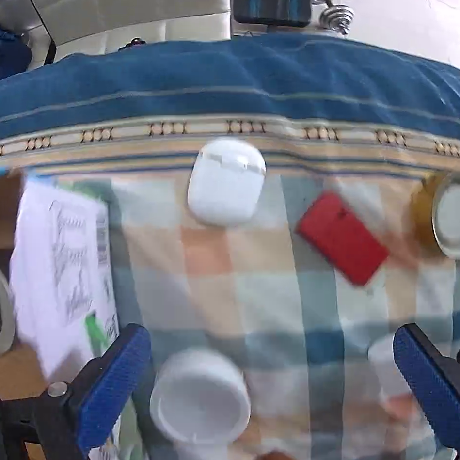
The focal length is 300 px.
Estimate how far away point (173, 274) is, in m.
0.193
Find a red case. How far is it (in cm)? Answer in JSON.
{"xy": [329, 225], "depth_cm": 20.7}
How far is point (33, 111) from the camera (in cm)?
16.3
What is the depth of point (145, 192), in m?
0.187
